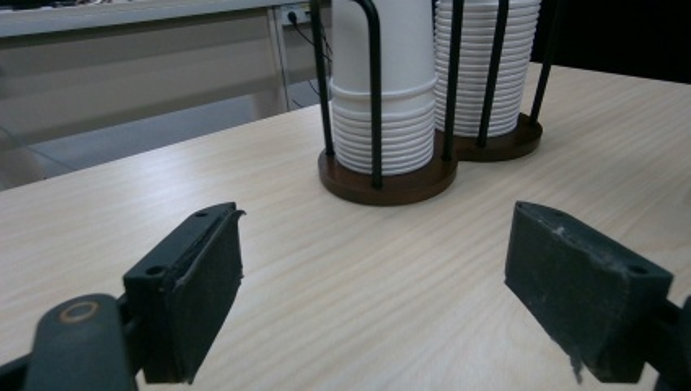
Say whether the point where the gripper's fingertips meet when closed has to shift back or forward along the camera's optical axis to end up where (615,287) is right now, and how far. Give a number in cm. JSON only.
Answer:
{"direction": "back", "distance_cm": 5.3}

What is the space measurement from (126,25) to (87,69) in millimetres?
201

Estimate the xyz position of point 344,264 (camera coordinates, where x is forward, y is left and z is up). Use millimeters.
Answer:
(193, 1, -38)

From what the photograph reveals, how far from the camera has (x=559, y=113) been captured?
356 mm

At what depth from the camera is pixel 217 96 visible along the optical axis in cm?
142.0

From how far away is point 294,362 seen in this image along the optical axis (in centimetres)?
14.6

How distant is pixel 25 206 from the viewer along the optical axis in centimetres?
26.9

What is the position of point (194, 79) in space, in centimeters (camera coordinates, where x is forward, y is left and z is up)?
(134.8, 57.8, 44.8)

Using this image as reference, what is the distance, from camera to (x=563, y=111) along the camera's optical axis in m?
0.359

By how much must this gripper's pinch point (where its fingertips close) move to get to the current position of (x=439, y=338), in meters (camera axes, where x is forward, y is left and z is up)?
(0.038, -0.030, -0.054)

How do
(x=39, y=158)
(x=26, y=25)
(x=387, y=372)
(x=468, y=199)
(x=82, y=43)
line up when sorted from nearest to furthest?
(x=387, y=372) → (x=468, y=199) → (x=26, y=25) → (x=82, y=43) → (x=39, y=158)

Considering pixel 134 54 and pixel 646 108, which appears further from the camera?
pixel 134 54

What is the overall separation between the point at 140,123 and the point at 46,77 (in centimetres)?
35.9

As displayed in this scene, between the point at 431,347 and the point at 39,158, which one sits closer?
the point at 431,347

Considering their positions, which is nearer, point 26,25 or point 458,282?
point 458,282

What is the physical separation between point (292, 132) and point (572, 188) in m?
0.247

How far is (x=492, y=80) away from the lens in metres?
0.250

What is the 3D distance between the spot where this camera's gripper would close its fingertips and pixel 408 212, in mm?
120

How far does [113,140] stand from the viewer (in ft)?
4.600

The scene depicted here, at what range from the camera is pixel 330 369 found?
0.467 feet

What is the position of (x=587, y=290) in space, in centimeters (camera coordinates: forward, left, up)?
(6.7, -4.6, -1.8)

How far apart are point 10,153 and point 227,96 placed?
76.4cm

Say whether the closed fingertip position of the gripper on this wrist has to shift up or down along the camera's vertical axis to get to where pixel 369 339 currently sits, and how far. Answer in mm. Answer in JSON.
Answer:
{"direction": "down", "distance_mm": 55}

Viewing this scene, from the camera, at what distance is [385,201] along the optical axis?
9.22 inches

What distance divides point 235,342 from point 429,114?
17.9cm

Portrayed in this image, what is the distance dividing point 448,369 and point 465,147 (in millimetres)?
183

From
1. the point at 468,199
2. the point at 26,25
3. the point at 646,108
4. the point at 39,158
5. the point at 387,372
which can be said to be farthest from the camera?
the point at 39,158
